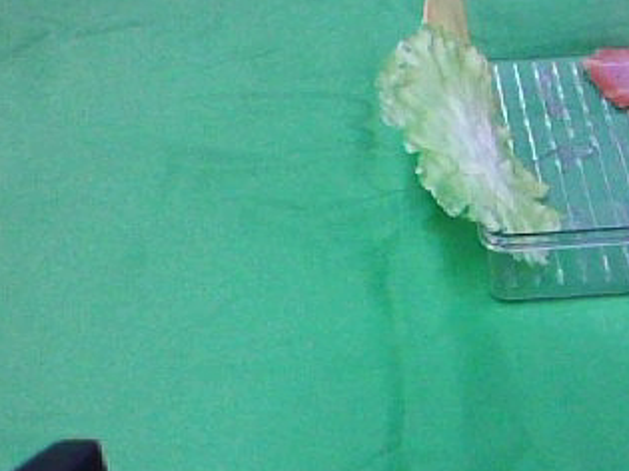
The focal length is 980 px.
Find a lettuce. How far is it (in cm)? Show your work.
Location: (438, 96)
Edges: (410, 36), (501, 230)
Span in the image = sqrt((501 - 410)^2 + (230 - 36)^2) = 214 px
True span ≈ 9.8 cm
Depth = focal length * true span / span in the image = 980 * 9.8 / 214 = 44.9 cm
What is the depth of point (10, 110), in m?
0.543
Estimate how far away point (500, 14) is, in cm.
54.5
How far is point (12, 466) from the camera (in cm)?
40.0
